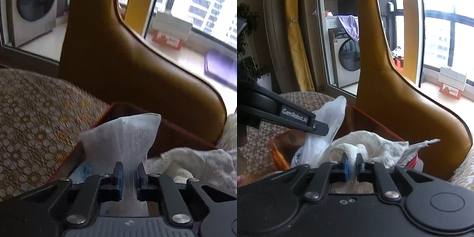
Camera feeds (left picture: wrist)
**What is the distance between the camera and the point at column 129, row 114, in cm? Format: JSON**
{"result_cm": 22.6}

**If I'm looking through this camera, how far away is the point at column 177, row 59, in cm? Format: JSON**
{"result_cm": 161.9}

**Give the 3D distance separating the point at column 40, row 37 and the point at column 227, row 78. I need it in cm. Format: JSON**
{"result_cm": 189.0}

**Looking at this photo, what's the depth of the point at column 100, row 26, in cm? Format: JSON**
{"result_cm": 48.2}

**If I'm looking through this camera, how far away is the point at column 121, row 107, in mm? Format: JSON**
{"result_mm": 222}

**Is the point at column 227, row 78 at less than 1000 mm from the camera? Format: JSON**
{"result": false}

